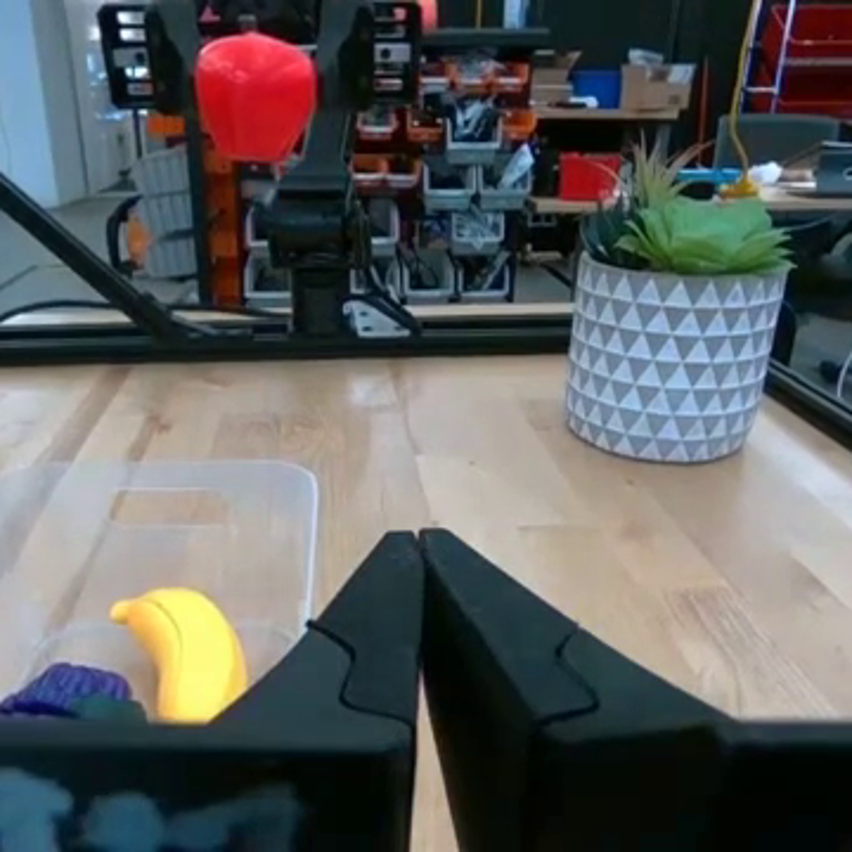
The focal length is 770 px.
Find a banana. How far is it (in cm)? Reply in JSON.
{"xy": [176, 623], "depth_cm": 30.7}
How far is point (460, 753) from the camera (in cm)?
8.0
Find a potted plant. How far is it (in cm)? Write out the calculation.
Pixel: (685, 259)
Edge pixels: (662, 461), (691, 200)
Size in the image = sqrt((691 - 662)**2 + (461 - 200)**2) = 263 px
True size ~ 16.6 cm
Distance = focal length * true size / size in the image = 770 * 16.6 / 263 = 48.6 cm
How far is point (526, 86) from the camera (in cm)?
200.4
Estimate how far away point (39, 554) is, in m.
0.42
